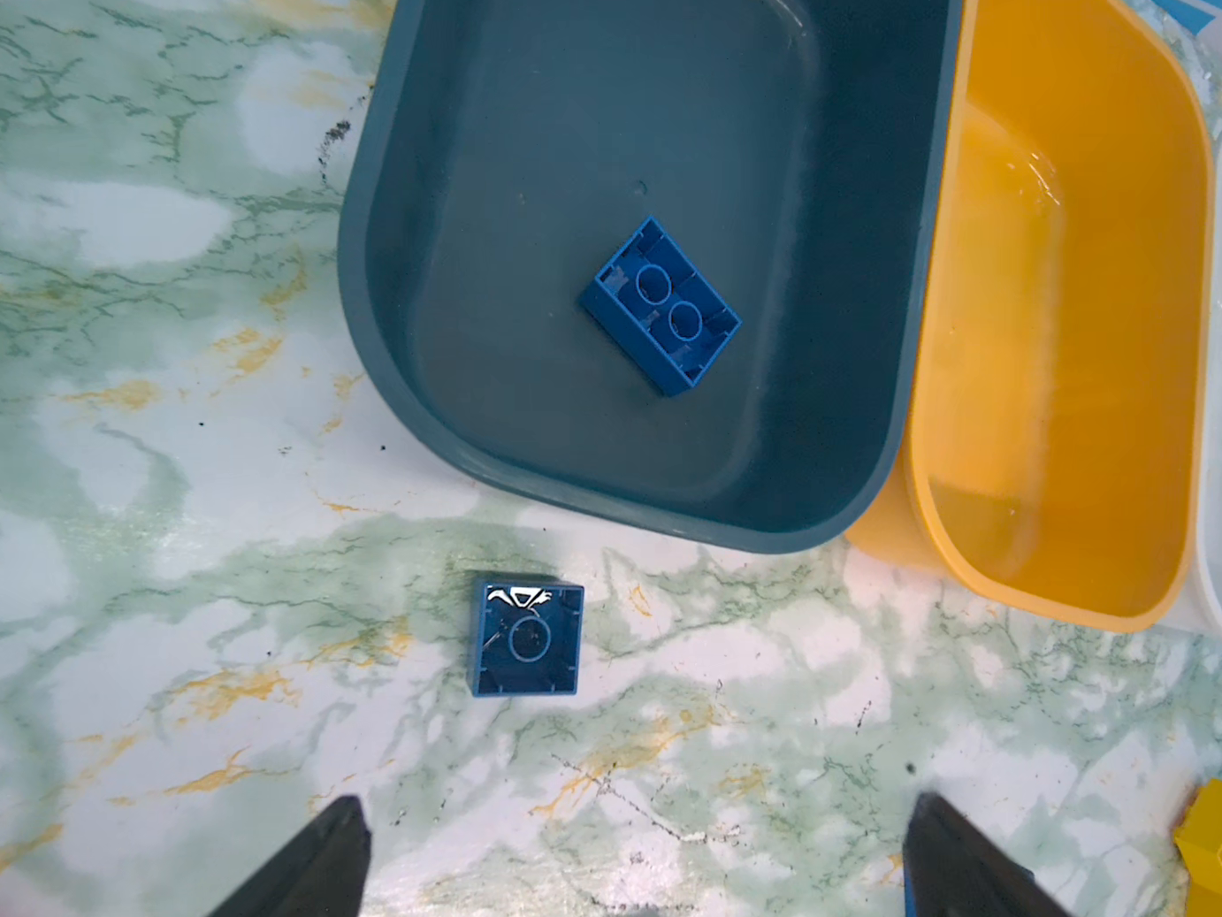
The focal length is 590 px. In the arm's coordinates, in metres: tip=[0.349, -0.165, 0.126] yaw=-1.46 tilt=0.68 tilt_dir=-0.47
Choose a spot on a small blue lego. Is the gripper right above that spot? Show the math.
Small blue lego: pixel (647, 295)
Going straight down, the gripper lands at: (499, 693)
Gap right in the picture ≈ 0.050 m
Gap up in the picture ≈ 0.123 m
Picture right, in the arm's axes = (cos(yaw), sin(yaw)) = (cos(-1.46), sin(-1.46)) = (0.111, -0.994)
Picture up, in the arm's axes = (-sin(yaw), cos(yaw)) = (0.994, 0.111)
Move = gap right × picture right + gap up × picture up = 0.050 × (0.111, -0.994) + 0.123 × (0.994, 0.111) = (0.128, -0.036) m
New position = tip + move = (0.349, -0.165) + (0.128, -0.036) = (0.477, -0.201) m
Length of the move = √(0.128² + (-0.036)²) = 0.133 m
Lined up (within 0.02 m)? 0.133 ≥ 0.02, so no
